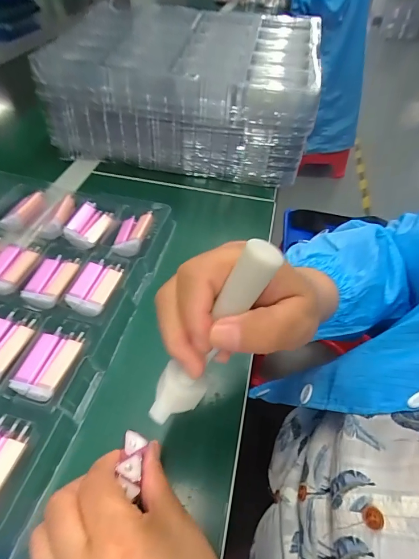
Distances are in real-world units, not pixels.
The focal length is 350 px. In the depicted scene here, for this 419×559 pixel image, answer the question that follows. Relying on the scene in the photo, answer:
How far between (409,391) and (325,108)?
6.795 ft

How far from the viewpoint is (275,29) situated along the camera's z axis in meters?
0.635

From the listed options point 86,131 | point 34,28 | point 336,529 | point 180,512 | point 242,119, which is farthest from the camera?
point 34,28

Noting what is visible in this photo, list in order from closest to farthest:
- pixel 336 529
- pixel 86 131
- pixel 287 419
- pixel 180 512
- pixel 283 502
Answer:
pixel 180 512 < pixel 336 529 < pixel 283 502 < pixel 287 419 < pixel 86 131

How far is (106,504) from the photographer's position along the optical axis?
17.4cm

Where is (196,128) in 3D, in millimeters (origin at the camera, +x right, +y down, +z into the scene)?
(-20, -223, 524)

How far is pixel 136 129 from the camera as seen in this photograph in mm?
547

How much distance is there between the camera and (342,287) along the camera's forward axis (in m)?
0.272

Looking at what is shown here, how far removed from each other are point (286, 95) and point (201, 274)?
0.400 metres

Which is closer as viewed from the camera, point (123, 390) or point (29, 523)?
point (29, 523)

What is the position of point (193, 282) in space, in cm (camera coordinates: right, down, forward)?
(-0.8, 0.1, 17.5)

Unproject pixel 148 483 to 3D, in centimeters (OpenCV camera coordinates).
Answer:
(-3.8, 12.9, 21.1)

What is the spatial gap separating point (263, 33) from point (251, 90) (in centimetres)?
22.4

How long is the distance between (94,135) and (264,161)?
0.276 m

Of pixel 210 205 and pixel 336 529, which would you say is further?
pixel 210 205

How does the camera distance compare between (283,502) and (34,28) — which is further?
(34,28)

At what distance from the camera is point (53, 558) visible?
170mm

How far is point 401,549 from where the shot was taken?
190 millimetres

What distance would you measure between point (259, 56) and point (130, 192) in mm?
294

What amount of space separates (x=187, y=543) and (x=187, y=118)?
0.500 metres

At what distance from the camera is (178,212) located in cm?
60.5

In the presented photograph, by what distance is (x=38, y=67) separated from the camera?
50.5 cm

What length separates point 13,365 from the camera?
30.4cm
